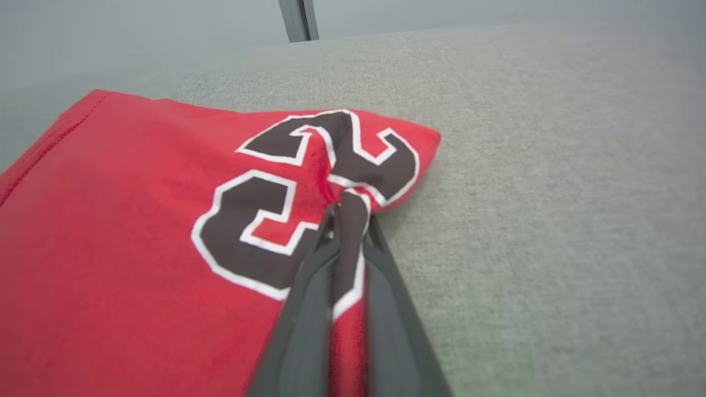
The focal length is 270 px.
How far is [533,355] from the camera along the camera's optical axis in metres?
0.089

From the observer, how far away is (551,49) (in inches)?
8.77

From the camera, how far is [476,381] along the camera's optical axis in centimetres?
8.6

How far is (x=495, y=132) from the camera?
0.511 feet

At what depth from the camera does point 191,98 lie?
21.2 cm

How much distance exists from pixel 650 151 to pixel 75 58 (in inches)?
38.19

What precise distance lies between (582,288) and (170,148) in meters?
0.193

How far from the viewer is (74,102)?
0.786 ft

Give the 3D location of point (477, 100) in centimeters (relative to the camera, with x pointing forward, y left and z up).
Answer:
(17.7, -8.4, 6.3)

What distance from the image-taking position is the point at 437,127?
0.162m

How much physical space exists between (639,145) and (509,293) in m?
0.126

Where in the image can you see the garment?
(111,248)

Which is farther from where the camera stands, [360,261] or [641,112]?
[641,112]

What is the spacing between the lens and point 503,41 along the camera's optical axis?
0.787 ft

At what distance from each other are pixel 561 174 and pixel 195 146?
18.4 cm

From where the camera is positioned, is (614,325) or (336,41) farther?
(336,41)

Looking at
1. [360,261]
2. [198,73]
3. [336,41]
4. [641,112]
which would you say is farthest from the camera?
[336,41]

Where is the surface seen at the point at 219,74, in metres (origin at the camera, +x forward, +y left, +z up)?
(0.239, 0.118, 0.108)
